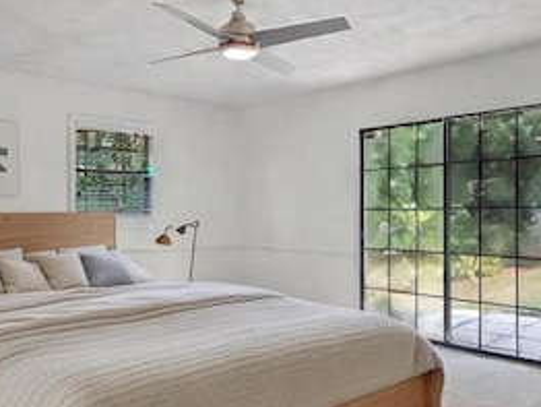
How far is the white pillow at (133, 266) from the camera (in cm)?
477.1
